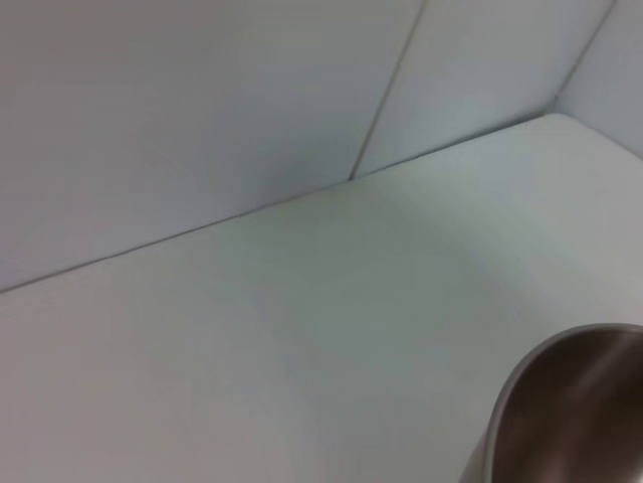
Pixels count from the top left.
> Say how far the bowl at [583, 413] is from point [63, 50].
28.4 cm
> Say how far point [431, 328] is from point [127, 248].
19.6 cm
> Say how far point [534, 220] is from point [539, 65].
19.1 cm
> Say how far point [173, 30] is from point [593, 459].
28.7 cm
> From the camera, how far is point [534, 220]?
53.1 cm
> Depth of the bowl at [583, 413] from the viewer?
29.3 cm
